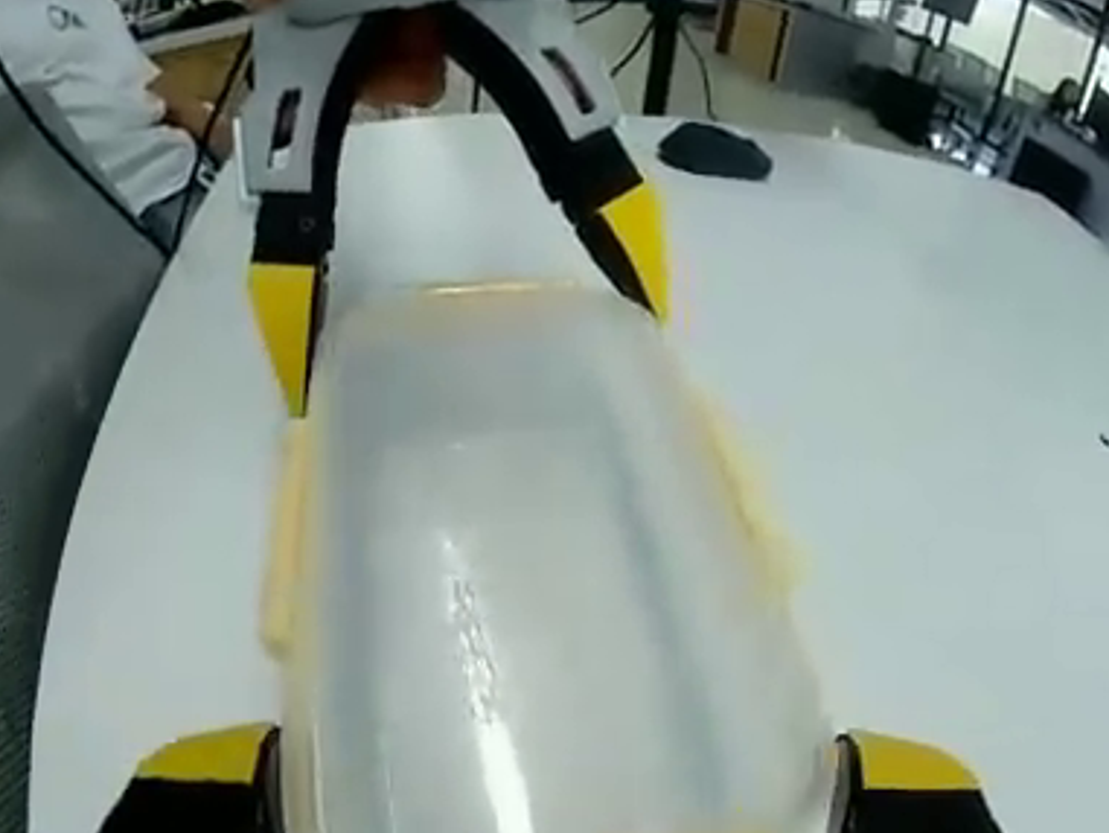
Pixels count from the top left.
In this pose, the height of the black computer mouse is 1.2 inches.
